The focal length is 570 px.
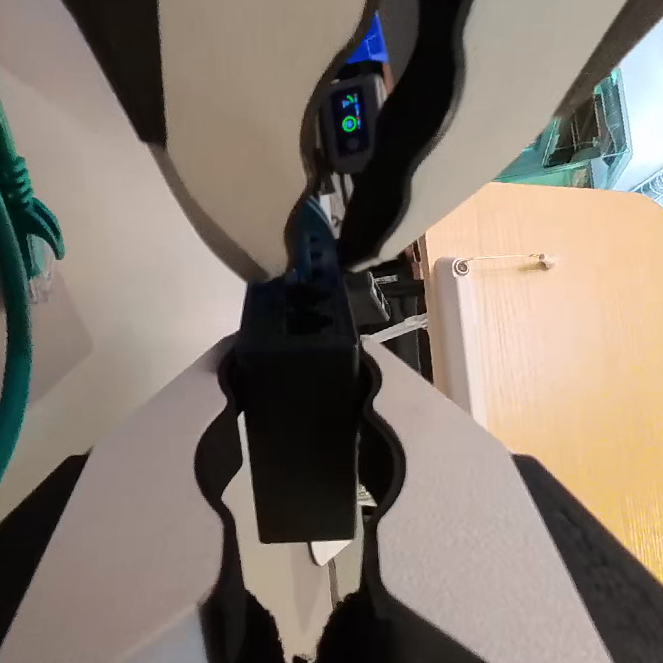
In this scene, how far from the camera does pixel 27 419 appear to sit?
0.530 feet

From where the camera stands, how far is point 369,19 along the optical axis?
0.262ft

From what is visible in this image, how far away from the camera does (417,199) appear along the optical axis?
0.113 metres

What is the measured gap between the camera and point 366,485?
0.362 ft

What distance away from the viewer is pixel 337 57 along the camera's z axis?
82 mm

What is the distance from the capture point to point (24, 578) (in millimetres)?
68

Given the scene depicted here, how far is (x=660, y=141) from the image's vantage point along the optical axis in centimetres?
504.6

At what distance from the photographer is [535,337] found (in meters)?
0.436
